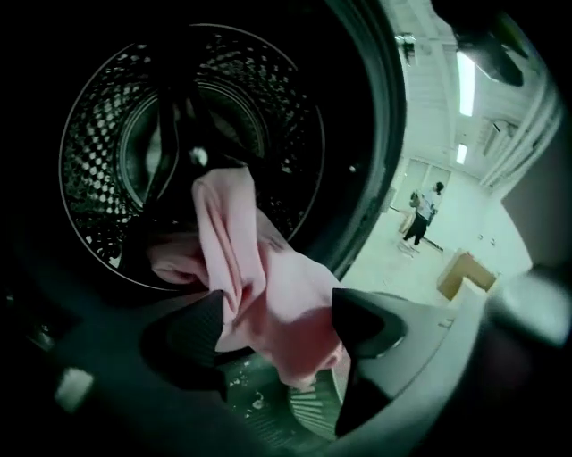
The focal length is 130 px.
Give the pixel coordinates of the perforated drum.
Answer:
(106, 117)

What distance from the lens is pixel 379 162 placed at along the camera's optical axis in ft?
0.484

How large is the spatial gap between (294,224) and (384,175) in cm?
18.6

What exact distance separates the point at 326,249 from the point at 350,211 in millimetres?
70

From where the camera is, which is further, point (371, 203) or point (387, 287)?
point (387, 287)

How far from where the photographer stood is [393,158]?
0.162m

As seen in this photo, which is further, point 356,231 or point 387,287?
point 387,287

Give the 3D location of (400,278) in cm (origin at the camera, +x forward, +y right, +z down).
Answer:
(130.7, 145.5, 62.5)

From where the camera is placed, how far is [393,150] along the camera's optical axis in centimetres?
15.3

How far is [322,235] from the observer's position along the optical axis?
22.0 centimetres

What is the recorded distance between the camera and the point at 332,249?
0.206 metres

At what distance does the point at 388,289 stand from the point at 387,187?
4.803 ft

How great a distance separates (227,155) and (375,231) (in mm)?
2945

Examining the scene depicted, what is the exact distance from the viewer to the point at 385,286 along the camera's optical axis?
3.795 feet

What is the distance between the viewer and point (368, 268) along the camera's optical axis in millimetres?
1385

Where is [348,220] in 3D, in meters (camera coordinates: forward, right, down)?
(0.191, 0.097, -0.012)

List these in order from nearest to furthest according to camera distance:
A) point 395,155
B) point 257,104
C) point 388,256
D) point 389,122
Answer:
1. point 389,122
2. point 395,155
3. point 257,104
4. point 388,256

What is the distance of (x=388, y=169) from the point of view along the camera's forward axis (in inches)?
6.88
